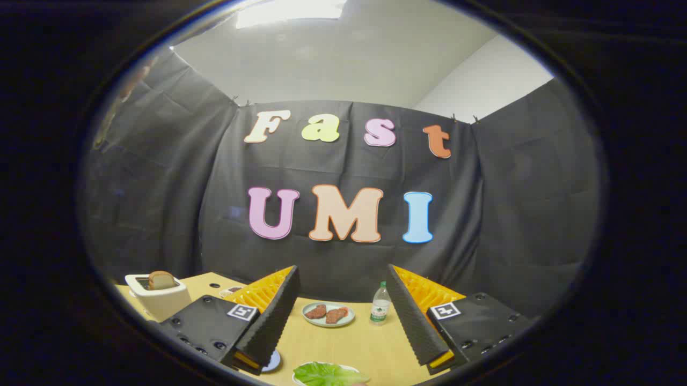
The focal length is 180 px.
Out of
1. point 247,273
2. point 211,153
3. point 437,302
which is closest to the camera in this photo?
point 437,302

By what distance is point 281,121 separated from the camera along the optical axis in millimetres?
980

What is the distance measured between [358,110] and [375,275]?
1135 mm

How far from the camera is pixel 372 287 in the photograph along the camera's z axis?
773 mm

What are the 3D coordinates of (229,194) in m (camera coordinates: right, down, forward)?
(-0.676, -0.033, 0.845)

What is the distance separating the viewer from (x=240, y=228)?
2.645 ft

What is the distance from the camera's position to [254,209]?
83.3 cm

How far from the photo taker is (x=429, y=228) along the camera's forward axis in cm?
83.6

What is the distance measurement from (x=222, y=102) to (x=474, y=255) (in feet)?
6.877

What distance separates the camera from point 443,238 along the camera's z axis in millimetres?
807

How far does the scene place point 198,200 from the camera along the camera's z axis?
76.1 cm

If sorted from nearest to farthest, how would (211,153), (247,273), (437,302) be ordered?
(437,302) → (247,273) → (211,153)

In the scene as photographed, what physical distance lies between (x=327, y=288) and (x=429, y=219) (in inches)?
25.94

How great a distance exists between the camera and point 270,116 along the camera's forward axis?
3.267 ft

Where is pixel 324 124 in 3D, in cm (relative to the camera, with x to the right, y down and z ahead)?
(-14.2, -53.0, 98.3)

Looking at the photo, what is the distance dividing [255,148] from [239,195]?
0.348 meters

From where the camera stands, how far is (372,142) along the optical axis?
3.134 ft

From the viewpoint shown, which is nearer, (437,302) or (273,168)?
(437,302)

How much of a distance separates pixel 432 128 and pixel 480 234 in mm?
833

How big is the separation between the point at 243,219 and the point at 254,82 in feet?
7.382

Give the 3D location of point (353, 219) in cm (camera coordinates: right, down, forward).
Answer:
(2.5, 10.5, 83.9)

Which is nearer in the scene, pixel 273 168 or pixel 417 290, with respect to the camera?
pixel 417 290

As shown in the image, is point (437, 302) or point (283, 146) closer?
point (437, 302)
